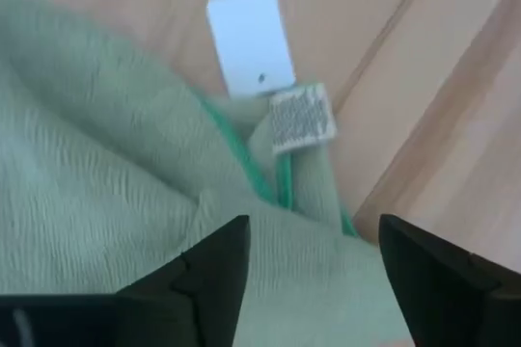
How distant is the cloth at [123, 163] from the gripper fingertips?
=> ~9.1cm.
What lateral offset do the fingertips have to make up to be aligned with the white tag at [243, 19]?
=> Left 3.3cm.
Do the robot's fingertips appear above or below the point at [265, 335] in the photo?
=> Above.
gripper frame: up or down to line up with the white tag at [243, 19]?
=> Up.
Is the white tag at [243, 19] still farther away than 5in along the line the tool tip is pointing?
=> No.
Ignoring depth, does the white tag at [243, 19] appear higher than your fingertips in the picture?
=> Yes.
